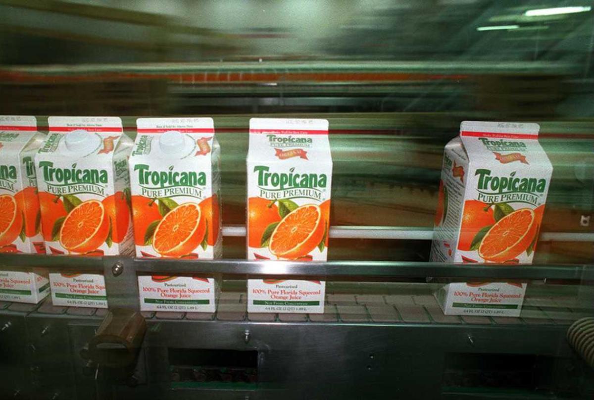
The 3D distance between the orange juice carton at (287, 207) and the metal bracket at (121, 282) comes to 21.2 centimeters.
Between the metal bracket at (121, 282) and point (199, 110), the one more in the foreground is the metal bracket at (121, 282).
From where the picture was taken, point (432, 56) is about 67.9 centimeters away.
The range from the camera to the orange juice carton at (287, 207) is 56.2 centimeters.
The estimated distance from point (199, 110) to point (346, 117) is 21.8 centimeters.
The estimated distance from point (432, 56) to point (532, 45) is 13.6 centimeters.
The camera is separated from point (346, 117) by 70.7 centimeters.
